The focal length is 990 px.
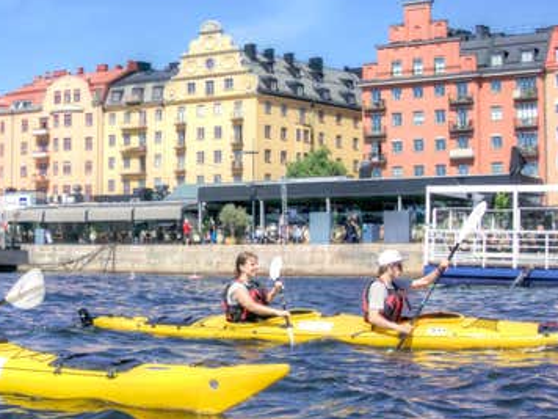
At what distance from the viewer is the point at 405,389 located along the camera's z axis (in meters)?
11.5

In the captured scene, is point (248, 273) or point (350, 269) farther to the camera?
point (350, 269)

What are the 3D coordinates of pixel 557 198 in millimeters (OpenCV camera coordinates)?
(19031, -772, 69072)

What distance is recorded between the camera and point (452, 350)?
1419 centimetres

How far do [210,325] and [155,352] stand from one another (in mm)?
1518

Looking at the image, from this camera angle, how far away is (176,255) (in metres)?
56.1

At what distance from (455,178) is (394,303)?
4216cm

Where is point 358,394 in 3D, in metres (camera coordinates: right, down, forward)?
(0.87, 2.05, 11.10)

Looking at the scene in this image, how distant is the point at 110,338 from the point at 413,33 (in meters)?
65.0

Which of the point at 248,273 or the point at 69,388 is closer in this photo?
the point at 69,388

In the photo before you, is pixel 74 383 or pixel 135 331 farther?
pixel 135 331

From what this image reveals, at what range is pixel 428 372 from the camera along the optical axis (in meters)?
12.7

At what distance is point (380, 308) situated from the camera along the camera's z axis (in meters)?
14.6

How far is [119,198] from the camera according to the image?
258 feet

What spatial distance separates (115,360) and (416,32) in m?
70.7

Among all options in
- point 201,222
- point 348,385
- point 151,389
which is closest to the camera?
point 151,389

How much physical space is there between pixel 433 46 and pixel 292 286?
41.8m

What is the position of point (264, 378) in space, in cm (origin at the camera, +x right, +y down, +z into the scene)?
(-15, 165, 966)

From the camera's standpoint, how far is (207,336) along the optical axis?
15.8m

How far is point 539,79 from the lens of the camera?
73790mm

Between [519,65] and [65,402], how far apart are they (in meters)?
68.2

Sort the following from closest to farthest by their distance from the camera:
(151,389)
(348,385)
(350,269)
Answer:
1. (151,389)
2. (348,385)
3. (350,269)

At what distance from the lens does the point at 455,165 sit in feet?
249
